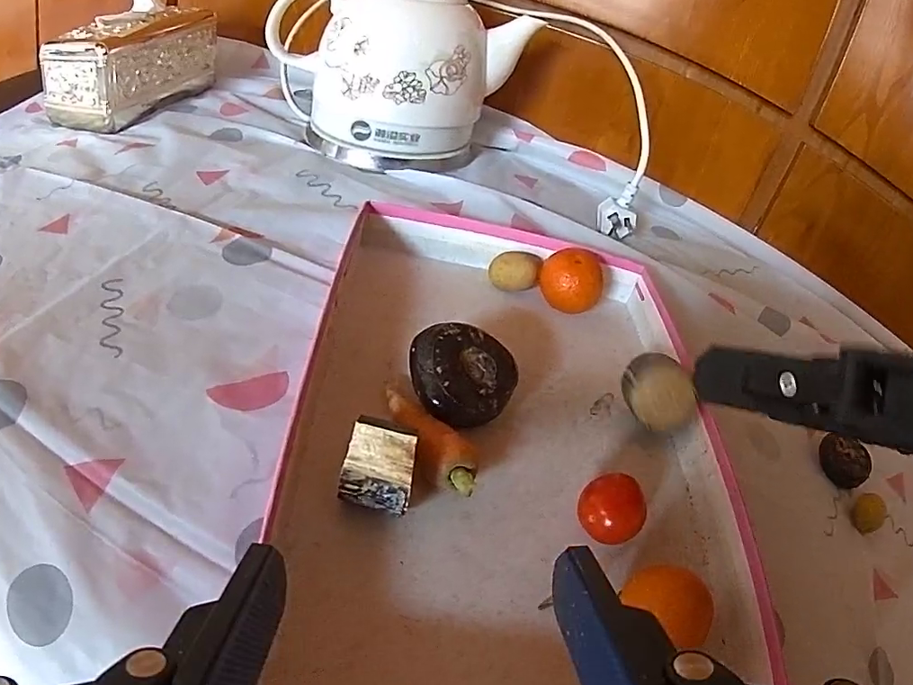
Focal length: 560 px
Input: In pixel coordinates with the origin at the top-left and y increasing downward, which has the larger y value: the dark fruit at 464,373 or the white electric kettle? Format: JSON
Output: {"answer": "the dark fruit"}
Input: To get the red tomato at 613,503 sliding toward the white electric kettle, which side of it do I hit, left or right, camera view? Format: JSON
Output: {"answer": "right"}
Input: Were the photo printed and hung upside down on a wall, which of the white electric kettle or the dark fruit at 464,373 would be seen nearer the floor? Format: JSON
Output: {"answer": "the white electric kettle"}
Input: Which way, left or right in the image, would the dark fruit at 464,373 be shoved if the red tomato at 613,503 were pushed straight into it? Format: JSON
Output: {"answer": "left"}
